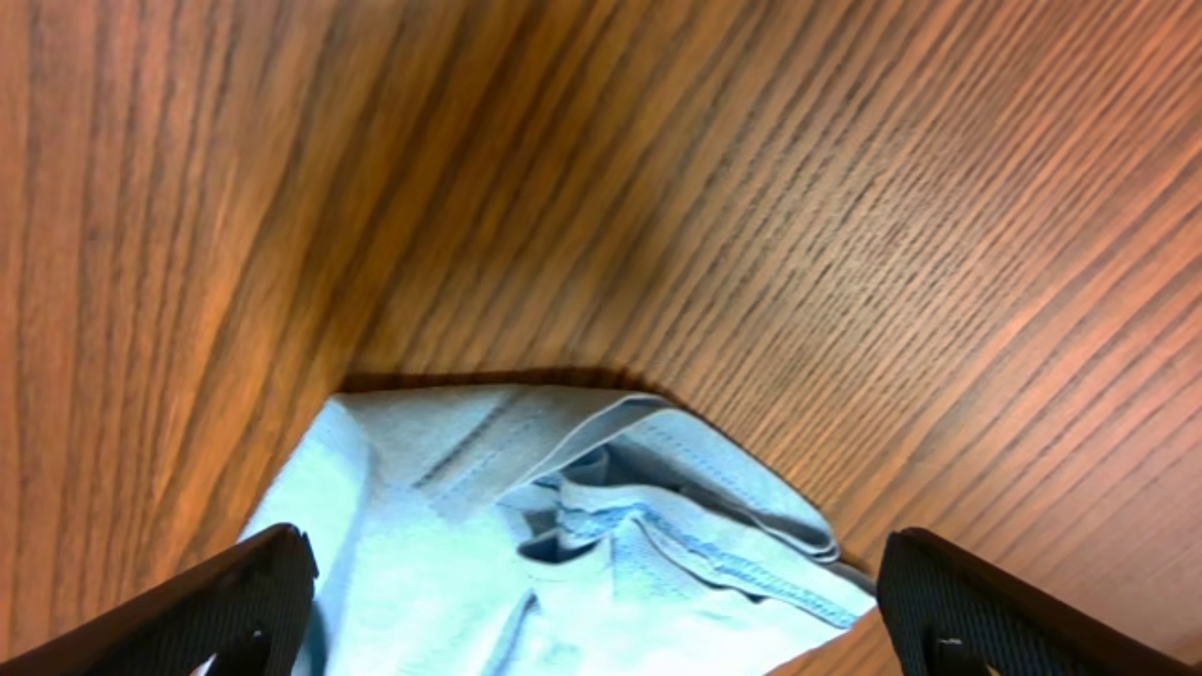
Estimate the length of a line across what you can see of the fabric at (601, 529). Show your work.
Physical span ≈ 15.6 cm
Opposite edges: (246, 532), (829, 528)
Apparent span = √((829 - 246)² + (532 - 528)²) = 583 px
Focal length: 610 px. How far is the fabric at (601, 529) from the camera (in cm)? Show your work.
Depth = focal length · physical span / apparent span = 610 · 15.6 / 583 = 16.3 cm
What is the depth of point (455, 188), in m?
0.119
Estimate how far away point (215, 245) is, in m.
0.121
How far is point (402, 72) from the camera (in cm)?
10.8
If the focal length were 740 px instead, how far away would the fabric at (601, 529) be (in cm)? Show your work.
Depth = focal length · physical span / apparent span = 740 · 15.6 / 583 = 19.8 cm
